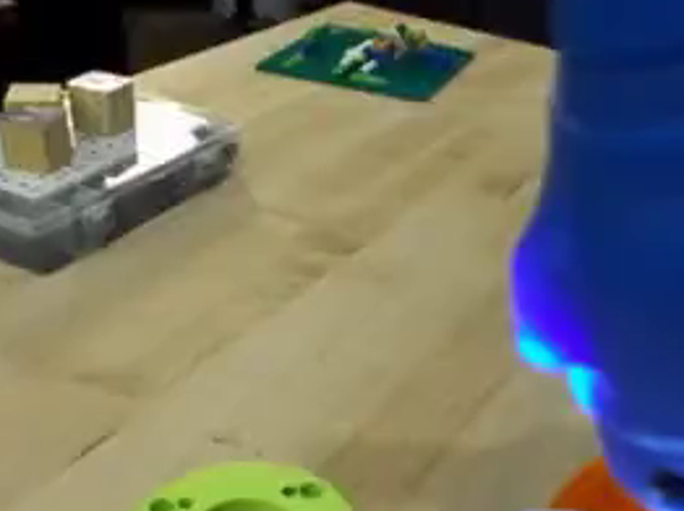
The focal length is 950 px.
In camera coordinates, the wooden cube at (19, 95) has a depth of 57.5 cm.
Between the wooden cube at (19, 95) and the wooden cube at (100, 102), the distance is 4.7 cm.
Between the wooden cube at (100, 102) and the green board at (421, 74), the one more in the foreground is the wooden cube.
